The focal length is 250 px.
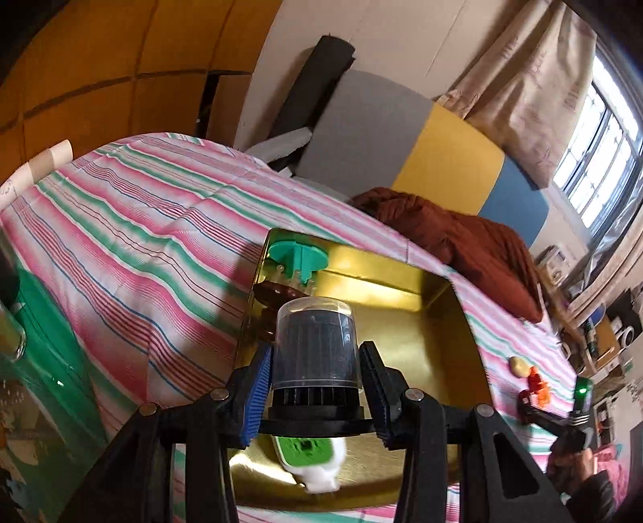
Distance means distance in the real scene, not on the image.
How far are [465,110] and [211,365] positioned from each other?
1263 millimetres

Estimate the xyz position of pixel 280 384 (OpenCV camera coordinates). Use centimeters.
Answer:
(-1.5, 4.3, 9.7)

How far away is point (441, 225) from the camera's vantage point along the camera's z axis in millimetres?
470

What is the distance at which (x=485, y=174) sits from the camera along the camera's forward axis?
765 mm

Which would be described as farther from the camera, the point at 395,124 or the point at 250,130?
the point at 250,130

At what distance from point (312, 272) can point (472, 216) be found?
0.64 m

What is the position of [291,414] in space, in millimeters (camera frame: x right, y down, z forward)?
(-9, 51, 85)

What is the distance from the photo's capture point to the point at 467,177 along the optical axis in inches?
31.06

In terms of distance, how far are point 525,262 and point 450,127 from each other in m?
0.59

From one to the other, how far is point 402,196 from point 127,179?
2.331 ft

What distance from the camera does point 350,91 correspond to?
2.466 feet

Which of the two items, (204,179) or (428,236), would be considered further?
(428,236)

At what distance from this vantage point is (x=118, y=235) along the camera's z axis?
0.25 meters

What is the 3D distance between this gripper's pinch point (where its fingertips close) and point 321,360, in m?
0.03

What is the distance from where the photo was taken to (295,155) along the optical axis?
94.8cm

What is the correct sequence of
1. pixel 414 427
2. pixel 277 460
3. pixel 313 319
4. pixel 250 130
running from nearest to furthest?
pixel 414 427 < pixel 313 319 < pixel 277 460 < pixel 250 130

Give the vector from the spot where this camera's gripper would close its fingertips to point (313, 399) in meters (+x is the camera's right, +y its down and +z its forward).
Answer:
(-0.001, 0.012, -0.041)

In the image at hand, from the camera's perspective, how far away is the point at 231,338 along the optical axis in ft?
0.75

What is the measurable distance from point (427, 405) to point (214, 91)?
3.845ft

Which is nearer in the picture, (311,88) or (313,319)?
(313,319)

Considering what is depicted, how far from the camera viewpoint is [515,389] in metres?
0.32

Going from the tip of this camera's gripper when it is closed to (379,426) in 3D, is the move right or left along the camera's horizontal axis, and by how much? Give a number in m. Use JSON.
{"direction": "right", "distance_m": 0.021}

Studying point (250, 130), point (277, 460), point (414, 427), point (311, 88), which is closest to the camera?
point (414, 427)

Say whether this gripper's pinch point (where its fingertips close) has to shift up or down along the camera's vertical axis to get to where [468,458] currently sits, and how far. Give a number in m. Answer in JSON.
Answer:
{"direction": "down", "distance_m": 0.020}

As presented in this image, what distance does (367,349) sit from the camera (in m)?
0.10

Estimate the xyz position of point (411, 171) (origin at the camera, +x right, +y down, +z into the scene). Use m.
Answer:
(0.370, -0.421, 0.841)

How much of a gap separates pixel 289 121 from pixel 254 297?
98.9 centimetres
